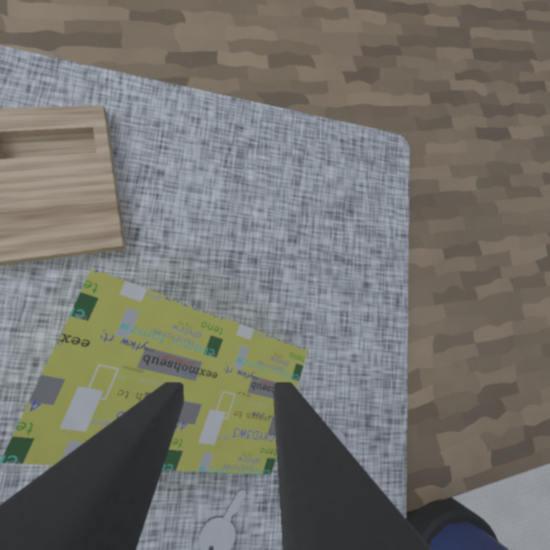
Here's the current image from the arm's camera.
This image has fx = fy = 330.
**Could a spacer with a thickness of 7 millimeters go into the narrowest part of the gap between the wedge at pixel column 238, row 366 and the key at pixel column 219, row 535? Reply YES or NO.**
YES

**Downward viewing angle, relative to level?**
75°

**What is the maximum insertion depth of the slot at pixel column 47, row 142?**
9 millimeters

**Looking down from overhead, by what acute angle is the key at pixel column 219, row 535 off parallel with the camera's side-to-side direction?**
66°

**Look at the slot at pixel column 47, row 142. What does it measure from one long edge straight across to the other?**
24 millimeters

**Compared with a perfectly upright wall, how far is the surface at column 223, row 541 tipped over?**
90°

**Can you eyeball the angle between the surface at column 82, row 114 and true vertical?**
90°

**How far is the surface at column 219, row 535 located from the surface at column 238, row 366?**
135 millimeters

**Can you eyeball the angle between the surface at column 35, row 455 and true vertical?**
63°

